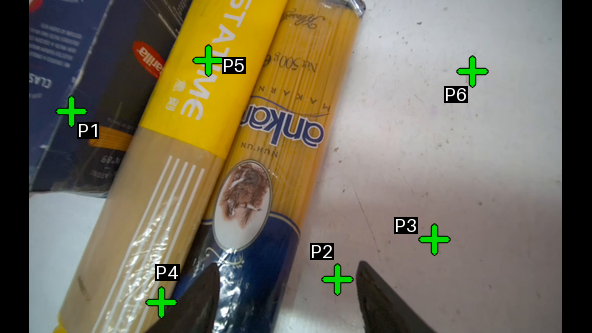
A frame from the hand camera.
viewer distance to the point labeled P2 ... 134 mm
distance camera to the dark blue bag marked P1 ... 104 mm
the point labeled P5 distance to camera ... 133 mm
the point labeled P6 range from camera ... 146 mm
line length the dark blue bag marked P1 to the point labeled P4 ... 116 mm
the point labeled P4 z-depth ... 115 mm
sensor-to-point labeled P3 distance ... 131 mm
